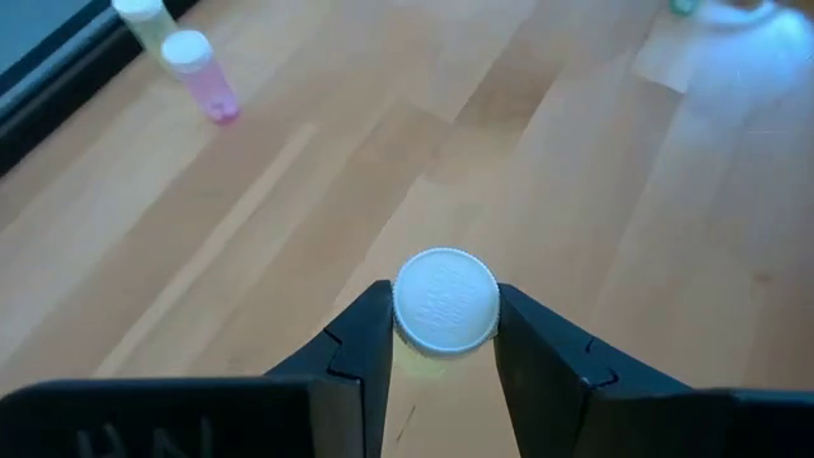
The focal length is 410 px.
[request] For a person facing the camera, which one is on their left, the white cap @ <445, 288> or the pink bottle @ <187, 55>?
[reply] The white cap
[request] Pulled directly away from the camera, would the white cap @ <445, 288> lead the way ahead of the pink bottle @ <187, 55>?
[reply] No
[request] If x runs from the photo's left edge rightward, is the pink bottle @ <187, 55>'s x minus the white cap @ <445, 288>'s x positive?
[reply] No
